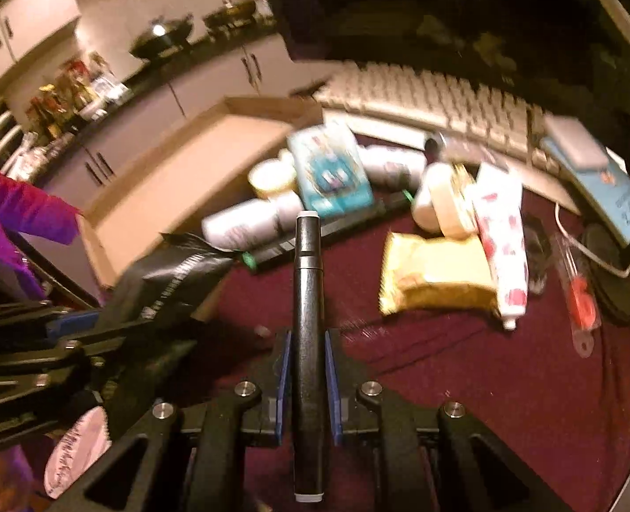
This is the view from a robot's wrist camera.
- Find the distance between pixel [188, 262] and the camera. Tell me briefly.
- 0.124 metres or so.
- Quick one: depth of pixel [248, 490]? Tell me briefly.
- Approximately 0.117 metres.
- Check whether the distance from the camera to pixel [186, 294] exceeds 0.25 metres.
- no
- Pixel [537, 261] to pixel [248, 490], how far? Tell me briefly.
- Roughly 0.246 metres.
- the depth at pixel [358, 165]? Tell me briefly.
- Roughly 0.217 metres.
